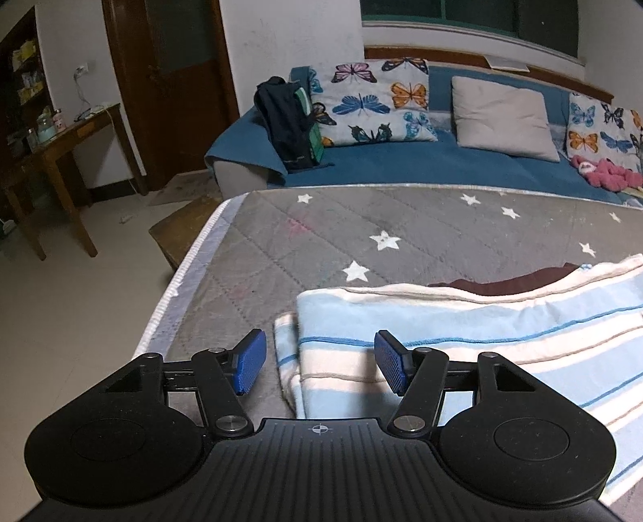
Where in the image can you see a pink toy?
[608,174]

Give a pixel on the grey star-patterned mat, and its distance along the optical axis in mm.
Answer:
(322, 224), 306 mm

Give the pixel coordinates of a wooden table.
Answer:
(67, 143)

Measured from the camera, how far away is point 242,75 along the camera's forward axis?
1.456m

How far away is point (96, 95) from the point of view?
4.643 feet

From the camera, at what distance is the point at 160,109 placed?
68.86 inches

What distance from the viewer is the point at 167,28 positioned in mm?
1361

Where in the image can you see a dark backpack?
(289,123)

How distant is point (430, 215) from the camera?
0.303m

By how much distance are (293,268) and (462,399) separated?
17.0 centimetres

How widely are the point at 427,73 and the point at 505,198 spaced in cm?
126.8

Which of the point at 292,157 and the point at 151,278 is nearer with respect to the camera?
the point at 292,157

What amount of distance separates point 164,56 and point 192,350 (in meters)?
2.187

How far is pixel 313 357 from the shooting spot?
0.169 meters

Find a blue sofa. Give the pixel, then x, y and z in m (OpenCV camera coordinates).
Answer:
(403,163), at (0.324, -0.388, 1.127)

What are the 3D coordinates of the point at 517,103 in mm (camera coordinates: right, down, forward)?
(1013, -818, 1155)

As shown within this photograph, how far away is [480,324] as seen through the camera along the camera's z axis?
183mm

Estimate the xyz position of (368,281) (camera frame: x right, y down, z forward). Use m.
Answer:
(0.038, 0.016, 0.239)

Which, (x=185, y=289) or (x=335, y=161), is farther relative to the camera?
(x=335, y=161)

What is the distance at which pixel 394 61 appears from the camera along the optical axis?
47.17 inches

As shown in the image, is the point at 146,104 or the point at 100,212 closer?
the point at 146,104

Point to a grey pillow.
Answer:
(504, 115)

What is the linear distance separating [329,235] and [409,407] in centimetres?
23.1
